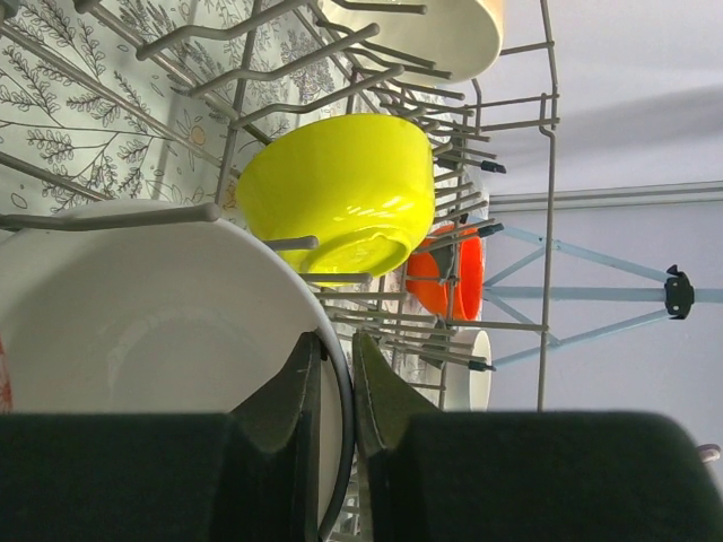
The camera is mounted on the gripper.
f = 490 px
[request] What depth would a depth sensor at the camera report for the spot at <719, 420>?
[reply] 75.5 centimeters.
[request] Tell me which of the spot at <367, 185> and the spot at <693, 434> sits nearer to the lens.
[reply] The spot at <367, 185>.
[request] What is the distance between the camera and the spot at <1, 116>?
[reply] 18.0 centimeters.
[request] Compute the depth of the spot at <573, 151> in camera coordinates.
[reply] 80.5 centimeters.
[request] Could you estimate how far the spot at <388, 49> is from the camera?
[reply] 28.4 centimeters.
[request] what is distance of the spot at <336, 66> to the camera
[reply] 41.3 centimeters.
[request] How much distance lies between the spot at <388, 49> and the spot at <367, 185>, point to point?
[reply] 10.6 centimeters.
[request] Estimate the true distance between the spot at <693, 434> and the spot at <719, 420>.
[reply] 4.2 centimeters.
